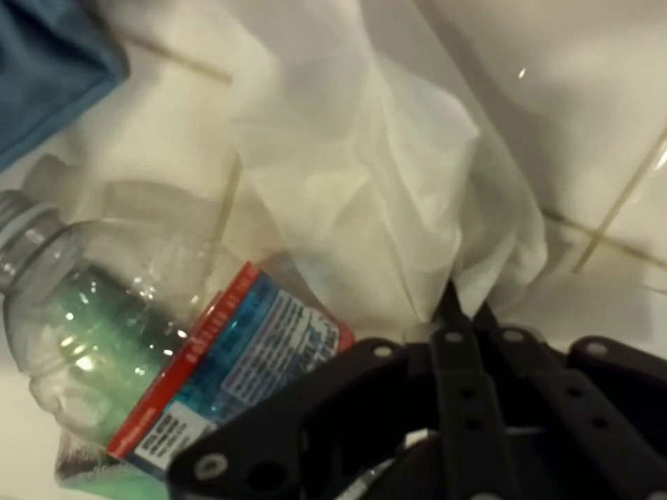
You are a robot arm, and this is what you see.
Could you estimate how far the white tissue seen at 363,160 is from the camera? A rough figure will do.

That's 6 in.

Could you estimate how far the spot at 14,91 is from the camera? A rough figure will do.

That's 5 in.

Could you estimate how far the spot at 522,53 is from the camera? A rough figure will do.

That's 5 in.

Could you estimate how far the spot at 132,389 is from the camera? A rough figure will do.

That's 6 in.

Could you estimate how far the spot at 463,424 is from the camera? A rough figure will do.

That's 3 in.

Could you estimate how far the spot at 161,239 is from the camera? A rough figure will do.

That's 7 in.

